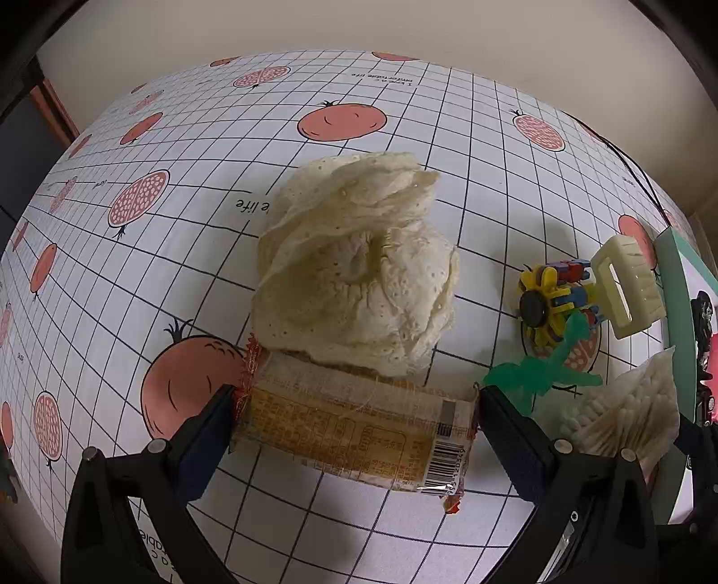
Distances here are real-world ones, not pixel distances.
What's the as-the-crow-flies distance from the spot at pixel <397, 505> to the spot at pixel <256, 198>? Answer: Around 18.4 centimeters, point to point.
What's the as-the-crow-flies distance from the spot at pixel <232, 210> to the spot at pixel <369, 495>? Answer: Around 17.3 centimeters, point to point.
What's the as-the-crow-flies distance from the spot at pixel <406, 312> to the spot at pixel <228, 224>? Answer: Around 11.9 centimeters, point to point.
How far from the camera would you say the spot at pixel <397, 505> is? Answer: Looks like 9.7 centimeters.
